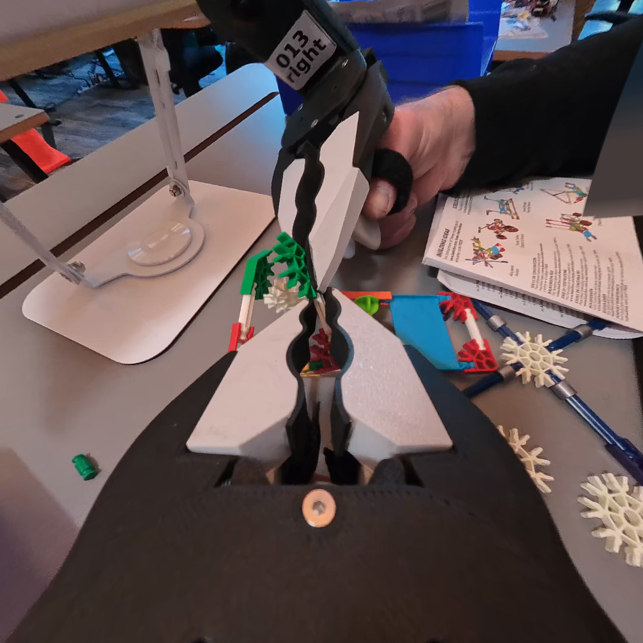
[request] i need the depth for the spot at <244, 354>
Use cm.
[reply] 9.1 centimetres
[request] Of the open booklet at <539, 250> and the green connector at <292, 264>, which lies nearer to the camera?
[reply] the green connector
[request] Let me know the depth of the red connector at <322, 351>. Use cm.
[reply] 14.5 centimetres
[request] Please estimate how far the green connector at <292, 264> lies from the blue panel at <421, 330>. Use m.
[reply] 0.104 metres
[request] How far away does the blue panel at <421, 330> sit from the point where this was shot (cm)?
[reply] 18.7 centimetres
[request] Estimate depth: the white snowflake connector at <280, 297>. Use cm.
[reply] 15.5 centimetres
